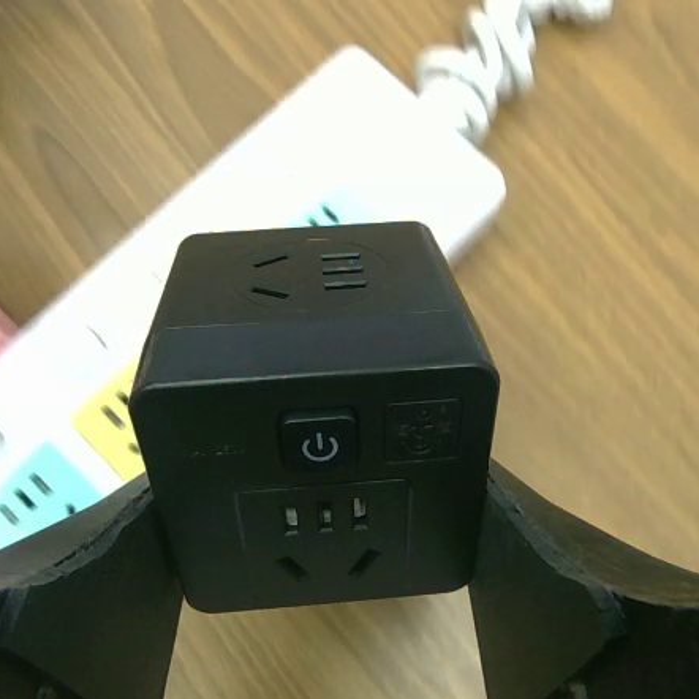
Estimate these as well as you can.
The span of the power button located at (x=318, y=438) from edge to edge is 0.5 inches.
A grasp on the black cube-shaped plug adapter requires a jaw opening of about 2.3 inches.
Comparing the black cube-shaped plug adapter with the white power strip located at (x=350, y=151), the nearer to the camera is the black cube-shaped plug adapter.
The white power strip located at (x=350, y=151) lies at a distance from the power button located at (x=318, y=438) of about 5.7 inches.
